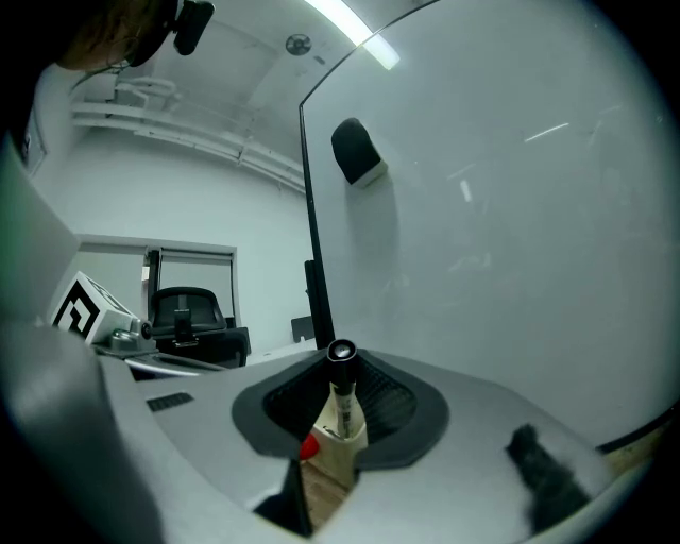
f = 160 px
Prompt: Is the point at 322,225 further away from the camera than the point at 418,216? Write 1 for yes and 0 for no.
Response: 1

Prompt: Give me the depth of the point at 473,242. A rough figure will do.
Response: approx. 119 mm

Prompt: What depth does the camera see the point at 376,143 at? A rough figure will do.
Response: approx. 189 mm

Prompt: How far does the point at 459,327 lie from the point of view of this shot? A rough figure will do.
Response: approx. 125 mm

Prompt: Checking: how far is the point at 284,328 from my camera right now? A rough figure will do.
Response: approx. 1630 mm

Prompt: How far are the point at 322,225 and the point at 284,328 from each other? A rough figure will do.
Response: approx. 1641 mm

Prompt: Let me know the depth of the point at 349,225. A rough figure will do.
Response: approx. 226 mm

